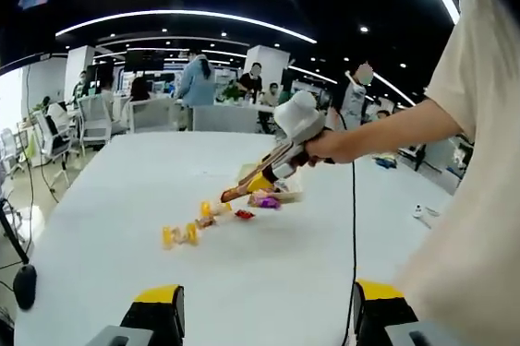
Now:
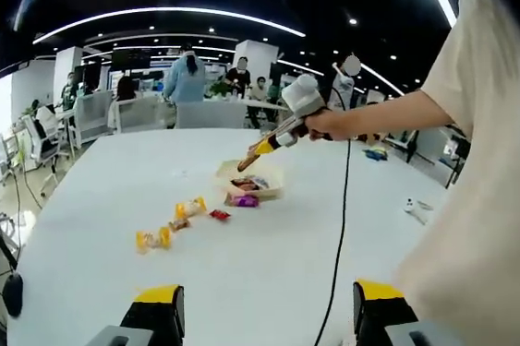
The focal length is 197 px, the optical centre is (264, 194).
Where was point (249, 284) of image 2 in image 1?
[275, 279]
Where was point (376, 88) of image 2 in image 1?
[386, 96]
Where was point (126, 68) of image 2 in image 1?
[139, 69]
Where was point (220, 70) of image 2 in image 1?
[231, 74]
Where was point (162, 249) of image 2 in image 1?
[189, 245]
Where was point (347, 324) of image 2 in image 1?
hidden
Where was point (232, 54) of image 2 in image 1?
[243, 59]
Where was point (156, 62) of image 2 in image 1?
[168, 64]
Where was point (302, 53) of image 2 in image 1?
[313, 59]
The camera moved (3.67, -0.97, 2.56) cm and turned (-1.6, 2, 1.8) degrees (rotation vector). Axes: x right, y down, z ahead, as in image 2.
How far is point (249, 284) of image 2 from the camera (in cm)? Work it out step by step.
In image 1: (275, 279)
Lens distortion: too large to triangulate
Depth by eye ≈ 29.7 cm
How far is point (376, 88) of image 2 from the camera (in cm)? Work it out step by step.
In image 1: (386, 96)
Lens distortion: too large to triangulate
Depth by eye ≈ 481.3 cm
